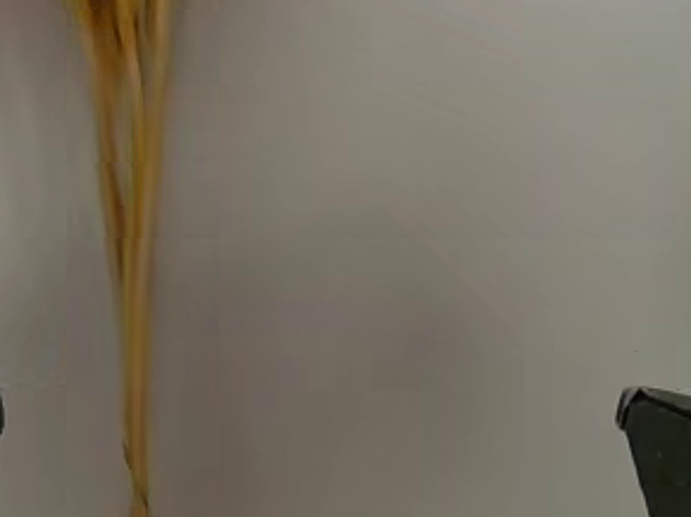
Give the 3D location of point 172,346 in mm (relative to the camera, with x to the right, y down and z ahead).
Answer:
(-29, 15, 158)

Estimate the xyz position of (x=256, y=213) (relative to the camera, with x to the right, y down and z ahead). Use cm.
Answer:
(-1.6, -0.8, 16.8)

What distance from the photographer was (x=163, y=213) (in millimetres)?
165

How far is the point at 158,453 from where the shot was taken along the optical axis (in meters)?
0.15

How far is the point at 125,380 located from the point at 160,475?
17mm

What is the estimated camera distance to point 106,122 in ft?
0.55

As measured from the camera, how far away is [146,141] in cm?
16.7

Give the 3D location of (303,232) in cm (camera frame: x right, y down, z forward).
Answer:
(-0.8, -0.4, 16.8)

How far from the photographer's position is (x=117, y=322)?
0.16m

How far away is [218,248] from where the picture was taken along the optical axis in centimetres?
16.5

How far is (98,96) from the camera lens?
0.555 ft

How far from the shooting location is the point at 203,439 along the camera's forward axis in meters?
0.15

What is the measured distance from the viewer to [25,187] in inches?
6.39
